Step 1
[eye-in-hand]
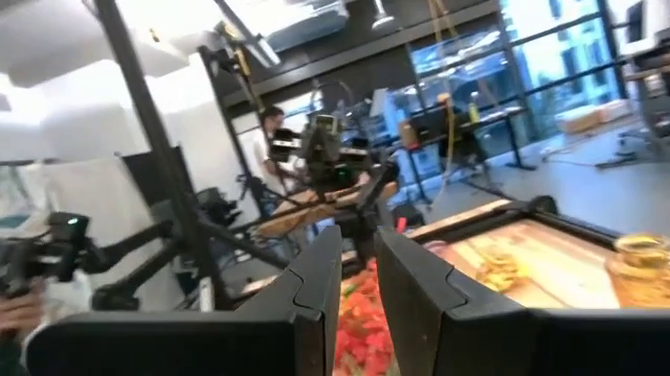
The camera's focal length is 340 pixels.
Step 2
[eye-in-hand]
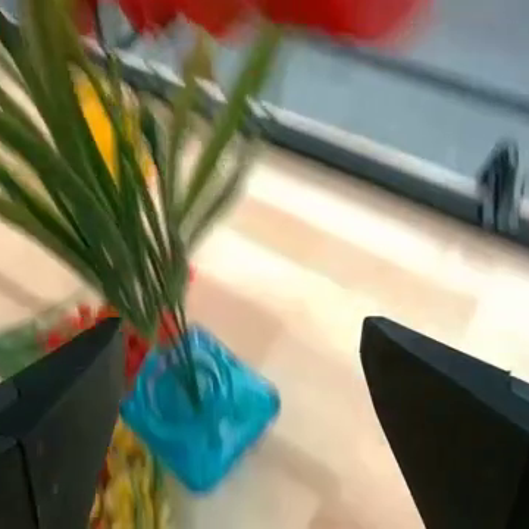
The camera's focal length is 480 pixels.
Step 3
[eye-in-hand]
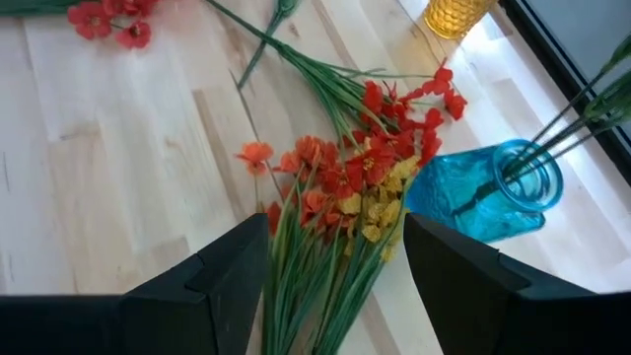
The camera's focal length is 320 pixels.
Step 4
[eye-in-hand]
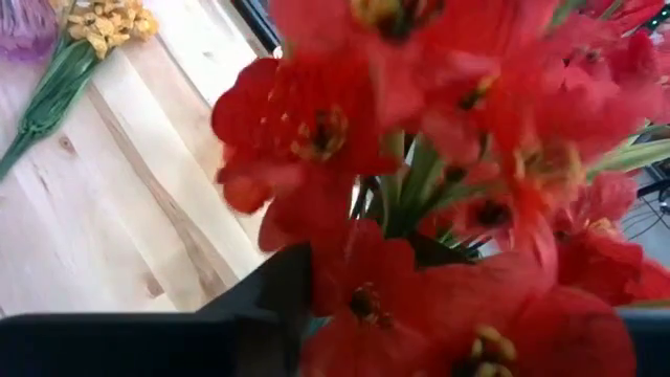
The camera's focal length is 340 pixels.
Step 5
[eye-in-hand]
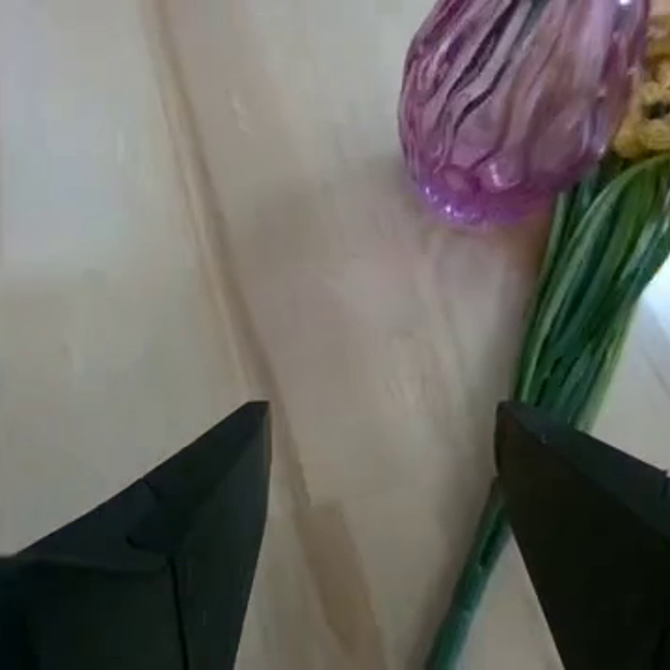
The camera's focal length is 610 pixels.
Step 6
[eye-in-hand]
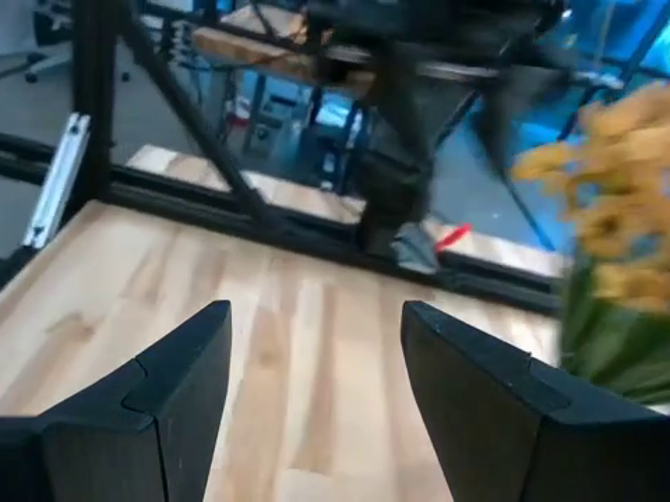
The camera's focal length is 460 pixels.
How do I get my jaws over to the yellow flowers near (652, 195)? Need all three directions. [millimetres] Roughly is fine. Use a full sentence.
To touch the yellow flowers near (652, 195), the robot must shift its gripper 154 millimetres right, 7 millimetres up and 100 millimetres forward.
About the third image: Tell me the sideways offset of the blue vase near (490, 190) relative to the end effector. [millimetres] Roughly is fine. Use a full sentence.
The left/right gap between the gripper fingers and the blue vase near (490, 190) measures 102 millimetres right.
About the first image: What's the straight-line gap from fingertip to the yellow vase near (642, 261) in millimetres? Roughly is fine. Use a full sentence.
The yellow vase near (642, 261) sits 377 millimetres from the gripper's fingertips.
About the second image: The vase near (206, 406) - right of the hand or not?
No
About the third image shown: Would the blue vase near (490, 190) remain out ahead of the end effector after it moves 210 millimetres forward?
No
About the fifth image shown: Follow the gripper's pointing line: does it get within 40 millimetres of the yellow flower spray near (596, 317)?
No
